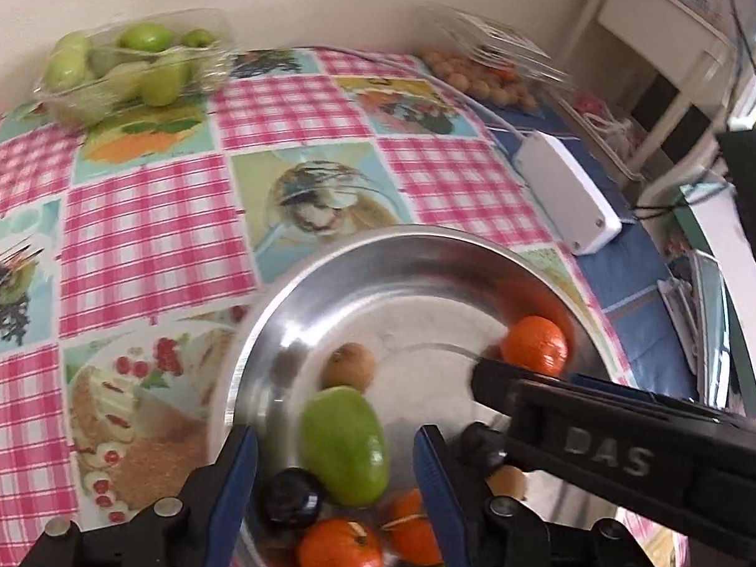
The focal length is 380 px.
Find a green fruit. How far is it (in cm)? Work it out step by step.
Position in the image: (342, 443)
Endpoints: (332, 387), (352, 506)
Size in pixels = √((352 − 332)² + (506 − 387)²) = 121 px
Physical size ≈ 5.4 cm
Depth = focal length × physical size ÷ size in pixels = 380 × 5.4 ÷ 121 = 17.0 cm
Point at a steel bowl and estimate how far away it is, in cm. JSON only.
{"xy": [429, 297], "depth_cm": 22.8}
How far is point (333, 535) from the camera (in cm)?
14.3
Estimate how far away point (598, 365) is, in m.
0.199
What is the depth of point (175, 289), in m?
0.207
